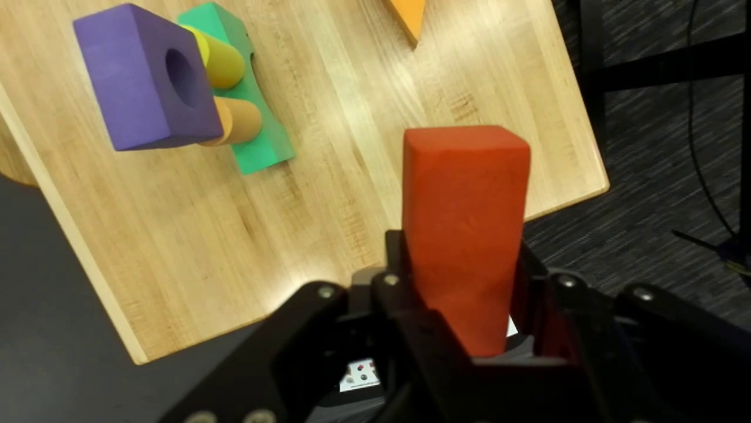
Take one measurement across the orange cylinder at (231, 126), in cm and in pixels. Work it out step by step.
Physical size ≈ 3.6 cm
Opposite edges: (229, 144), (235, 99)
Size in pixels = sqrt((235 - 229)^2 + (144 - 99)^2) = 45 px
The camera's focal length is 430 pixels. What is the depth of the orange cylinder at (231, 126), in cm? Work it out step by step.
Distance = focal length * physical size / size in pixels = 430 * 3.6 / 45 = 34.4 cm
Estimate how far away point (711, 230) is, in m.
1.39
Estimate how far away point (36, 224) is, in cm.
160.7
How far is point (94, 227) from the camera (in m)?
0.51
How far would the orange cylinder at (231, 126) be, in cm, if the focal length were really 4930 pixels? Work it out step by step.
Distance = focal length * physical size / size in pixels = 4930 * 3.6 / 45 = 394.4 cm
